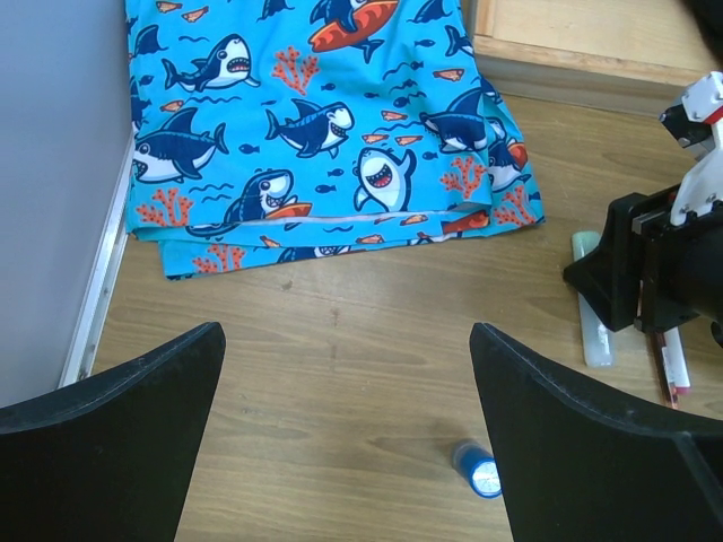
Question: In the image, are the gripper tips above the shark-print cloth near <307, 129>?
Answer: No.

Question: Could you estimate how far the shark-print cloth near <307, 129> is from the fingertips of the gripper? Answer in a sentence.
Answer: The gap between the jaw tips and the shark-print cloth near <307, 129> is about 29.3 centimeters.

